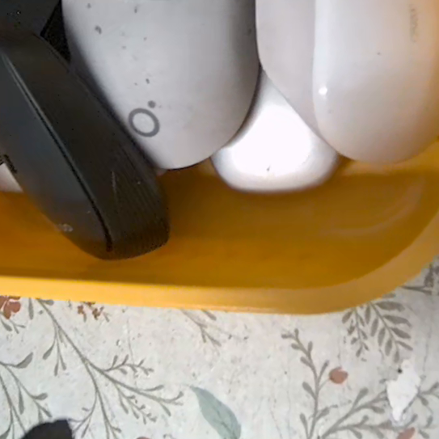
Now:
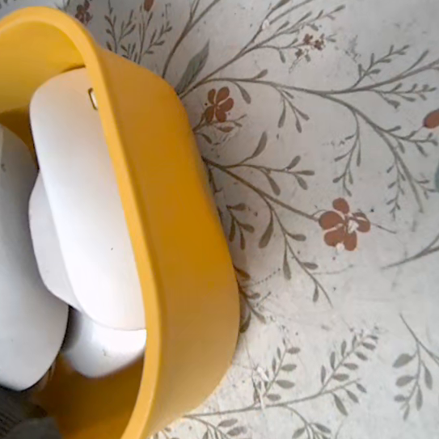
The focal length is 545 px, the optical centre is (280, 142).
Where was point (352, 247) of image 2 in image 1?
out of view
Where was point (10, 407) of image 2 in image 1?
[151, 182]
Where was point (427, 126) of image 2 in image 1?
out of view
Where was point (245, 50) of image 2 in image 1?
out of view
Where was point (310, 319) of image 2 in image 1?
out of view
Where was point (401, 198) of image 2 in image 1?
out of view
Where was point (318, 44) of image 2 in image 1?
out of view
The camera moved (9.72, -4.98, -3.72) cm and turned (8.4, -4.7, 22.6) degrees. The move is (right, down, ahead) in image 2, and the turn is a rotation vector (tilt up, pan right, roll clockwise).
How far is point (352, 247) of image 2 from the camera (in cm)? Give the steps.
Same point in image 1: out of view, so can't triangulate
Estimated depth ≈ 20.6 cm
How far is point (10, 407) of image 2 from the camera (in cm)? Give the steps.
Same point in image 1: (151, 182)
Lens distortion: small, but non-square pixels can throw off triangulation
Estimated depth ≈ 22.5 cm
